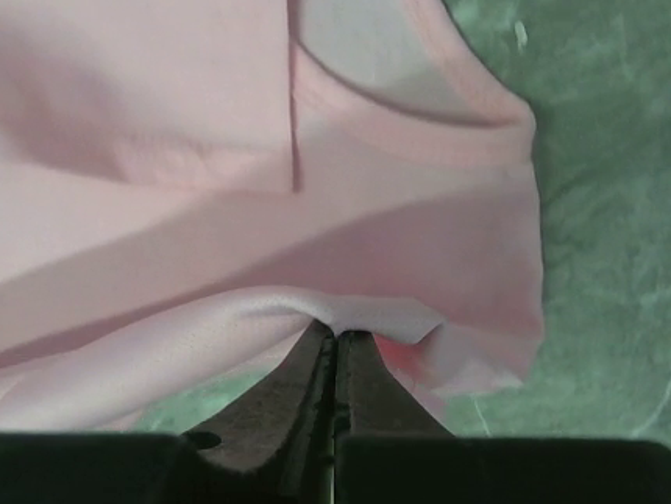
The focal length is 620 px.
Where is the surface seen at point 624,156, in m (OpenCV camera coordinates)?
(0.100, -0.033, 0.206)

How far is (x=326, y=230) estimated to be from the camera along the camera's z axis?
0.757 ft

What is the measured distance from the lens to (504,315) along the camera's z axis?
228mm

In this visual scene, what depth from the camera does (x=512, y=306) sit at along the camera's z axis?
0.227m

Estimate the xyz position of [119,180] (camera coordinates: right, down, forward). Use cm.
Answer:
(-8.1, -2.7, 23.5)

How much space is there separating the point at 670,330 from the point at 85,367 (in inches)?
8.78

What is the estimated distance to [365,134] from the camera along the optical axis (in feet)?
0.713

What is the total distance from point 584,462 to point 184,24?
213 mm

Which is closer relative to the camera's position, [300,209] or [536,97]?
[536,97]

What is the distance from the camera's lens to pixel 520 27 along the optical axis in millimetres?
198

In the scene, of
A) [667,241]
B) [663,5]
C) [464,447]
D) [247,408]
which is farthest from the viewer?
[667,241]

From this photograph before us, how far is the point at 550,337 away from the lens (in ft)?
0.764

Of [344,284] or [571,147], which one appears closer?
[571,147]

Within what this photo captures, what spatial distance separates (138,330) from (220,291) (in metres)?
0.036

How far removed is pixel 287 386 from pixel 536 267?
0.150 metres

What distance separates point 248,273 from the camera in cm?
24.2

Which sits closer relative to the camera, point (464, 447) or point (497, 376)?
point (464, 447)

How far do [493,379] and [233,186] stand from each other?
0.121 m

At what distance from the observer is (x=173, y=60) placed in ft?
0.718

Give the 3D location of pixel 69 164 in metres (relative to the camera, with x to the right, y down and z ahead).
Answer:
(-0.098, -0.032, 0.229)

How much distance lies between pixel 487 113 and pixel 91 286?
0.560ft

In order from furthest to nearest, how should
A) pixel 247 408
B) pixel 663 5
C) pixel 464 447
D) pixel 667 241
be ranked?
pixel 667 241, pixel 663 5, pixel 247 408, pixel 464 447

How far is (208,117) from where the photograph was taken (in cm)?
22.4
